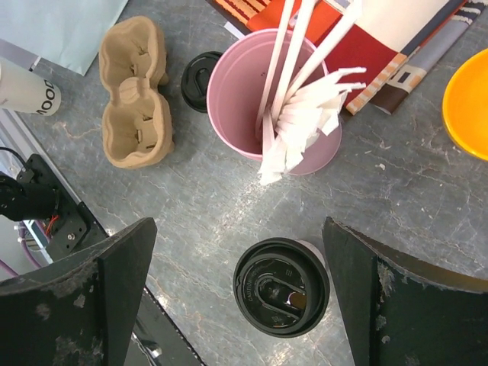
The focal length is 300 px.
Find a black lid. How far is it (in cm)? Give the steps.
Location: (195, 78)
Endpoints: (191, 107), (205, 52)
Apparent span = √((205 - 191)² + (107 - 52)²) = 57 px
Actual span ≈ 7.9 cm
Depth = focal length × actual span / apparent span = 300 × 7.9 / 57 = 41.6 cm
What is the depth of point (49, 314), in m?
0.068
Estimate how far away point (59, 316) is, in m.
0.072
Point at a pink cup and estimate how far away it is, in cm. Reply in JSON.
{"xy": [236, 85], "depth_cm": 29.4}
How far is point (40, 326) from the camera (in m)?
0.065
